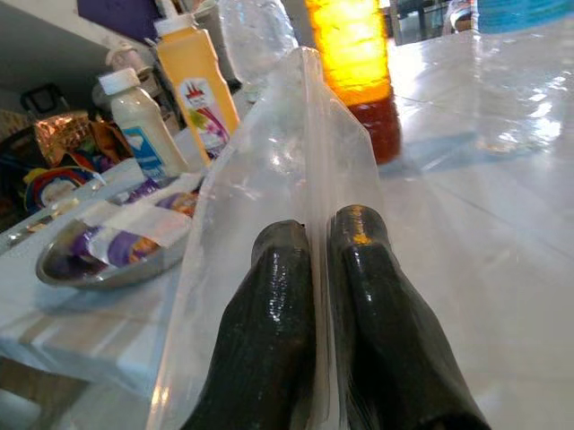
Input: What's the camera depth reading for point <413, 170>, in millimeters?
Output: 300 mm.
Input: How far does point <529, 369> lie from the point of view of this shot, in millimeters?
Output: 146 mm.
Input: Estimate the camera's range to point <402, 282>. Give it in millimeters.
Output: 67 mm.
Input: How far off is point <529, 369> from point <514, 207>, in millimeters?
Output: 116 mm.
Input: Point <514, 207>: how much farther than point <483, 348>, in millimeters?
Output: 71 mm.
Input: What distance separates point <413, 170> from point <483, 348>, in millimeters?
Output: 171 mm.
Input: From the camera, how far is point <178, 65>, in millimeters?
Output: 337 mm.
Input: From where this photo was taken, how far away is point <131, 210>, in millimeters?
Output: 325 mm.
